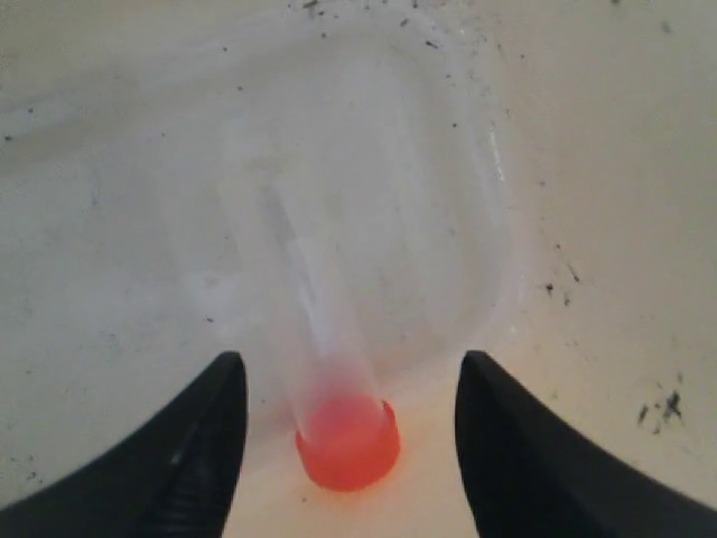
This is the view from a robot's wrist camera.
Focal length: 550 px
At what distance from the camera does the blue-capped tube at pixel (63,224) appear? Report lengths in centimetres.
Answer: not in the image
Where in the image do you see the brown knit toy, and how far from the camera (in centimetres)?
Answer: not in frame
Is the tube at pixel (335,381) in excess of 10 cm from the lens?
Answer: yes
